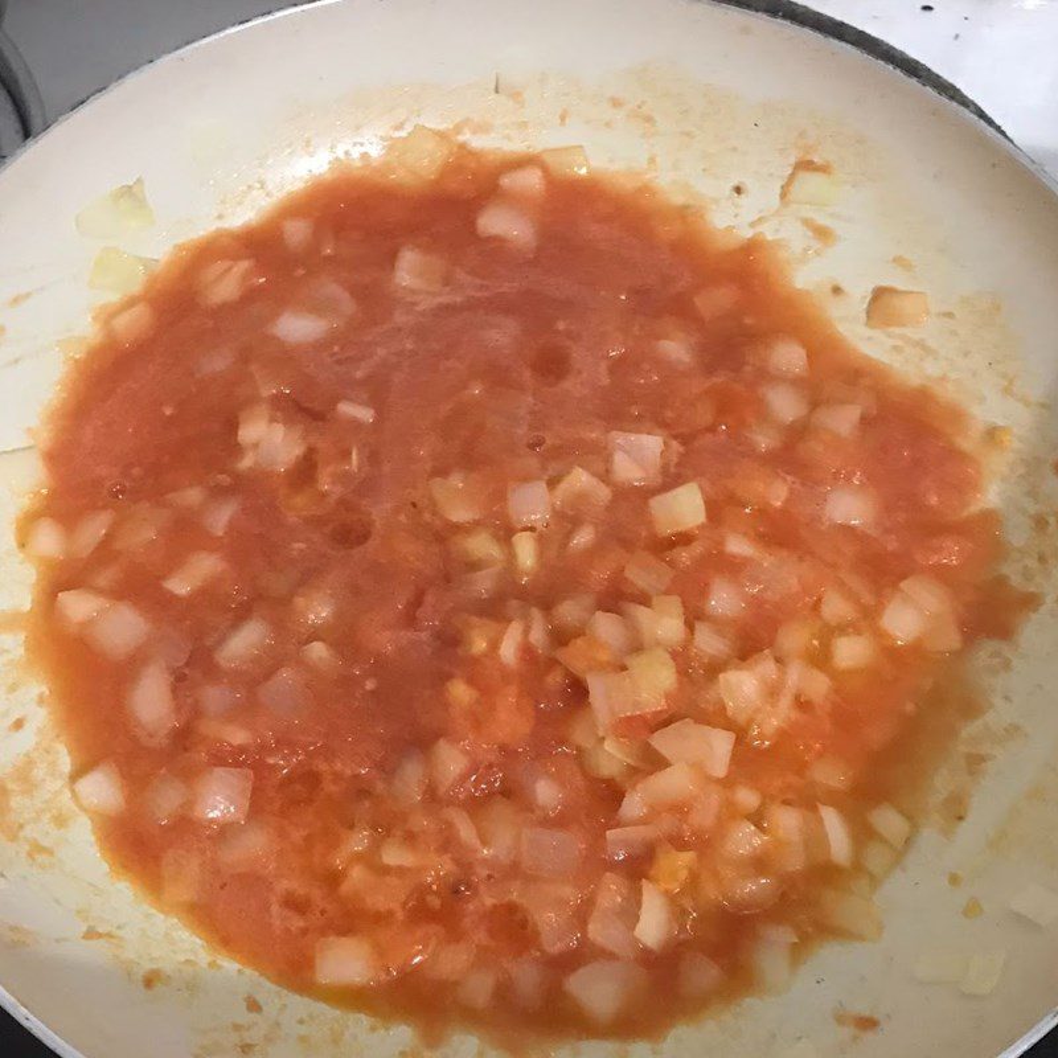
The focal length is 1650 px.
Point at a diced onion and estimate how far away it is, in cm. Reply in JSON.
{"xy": [605, 988], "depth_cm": 30.5}
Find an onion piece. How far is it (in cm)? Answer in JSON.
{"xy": [614, 917], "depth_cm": 30.9}
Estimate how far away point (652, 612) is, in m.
0.33
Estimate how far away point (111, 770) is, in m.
0.33
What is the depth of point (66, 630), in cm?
34.0
